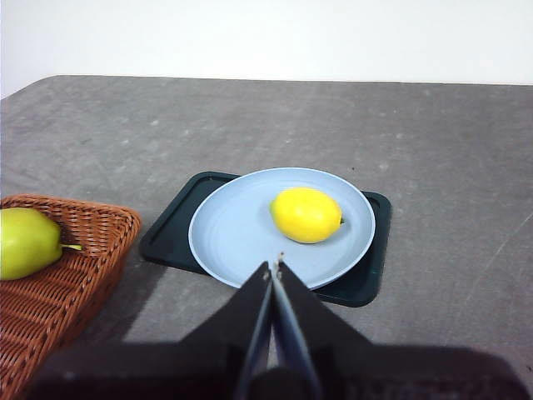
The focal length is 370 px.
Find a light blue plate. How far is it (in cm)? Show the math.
Position in the image: (234, 233)
Opposite edges: (190, 225), (374, 229)
Apparent size = √((374 - 190)² + (229 - 225)²) = 184 px
Actual size ≈ 19.7 cm
Depth = focal length · actual size / apparent size = 370 · 19.7 / 184 = 39.6 cm
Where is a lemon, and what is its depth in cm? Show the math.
Position in the image: (306, 214)
Opposite edges: (271, 215), (341, 215)
Apparent size = 341 - 271 = 70 px
Actual size ≈ 7.2 cm
Depth = focal length · actual size / apparent size = 370 · 7.2 / 70 = 38.1 cm
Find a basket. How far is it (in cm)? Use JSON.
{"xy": [47, 307], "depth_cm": 37.1}
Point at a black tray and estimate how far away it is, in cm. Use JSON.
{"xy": [165, 242], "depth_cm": 43.8}
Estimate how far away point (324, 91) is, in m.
0.72
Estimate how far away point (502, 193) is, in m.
0.45
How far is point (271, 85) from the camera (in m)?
0.77
